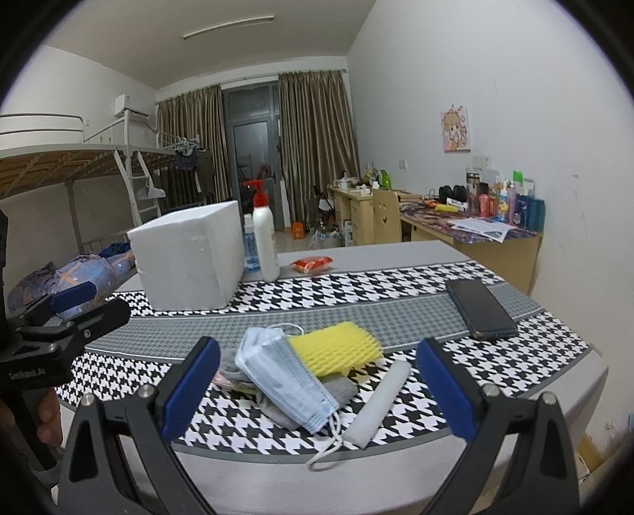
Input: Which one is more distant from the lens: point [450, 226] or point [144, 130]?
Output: point [144, 130]
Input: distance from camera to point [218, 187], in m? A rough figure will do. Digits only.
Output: 3.6
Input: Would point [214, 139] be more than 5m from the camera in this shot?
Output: No
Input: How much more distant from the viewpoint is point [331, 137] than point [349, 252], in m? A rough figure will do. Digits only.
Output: 2.9
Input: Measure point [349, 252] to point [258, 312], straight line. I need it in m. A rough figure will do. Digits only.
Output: 0.3
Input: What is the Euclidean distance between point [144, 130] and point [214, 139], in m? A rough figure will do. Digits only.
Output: 1.3
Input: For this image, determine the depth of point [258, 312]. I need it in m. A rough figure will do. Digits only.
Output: 0.4
